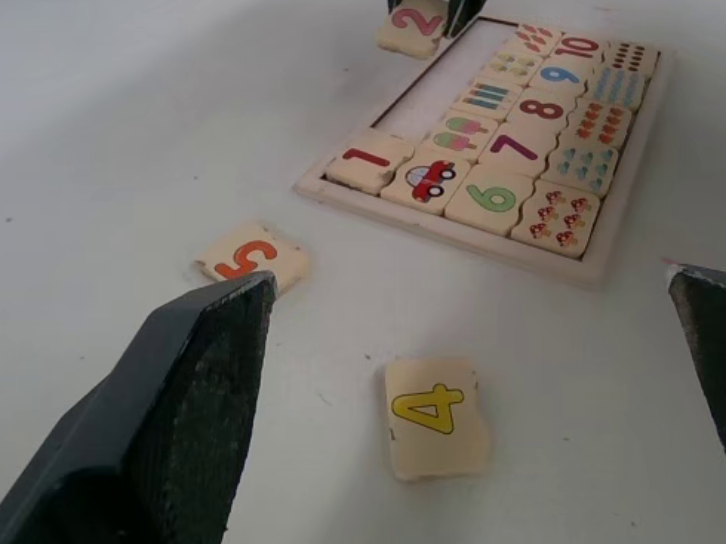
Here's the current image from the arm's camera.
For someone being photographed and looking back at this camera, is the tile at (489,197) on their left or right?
left
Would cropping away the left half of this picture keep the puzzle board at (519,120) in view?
yes
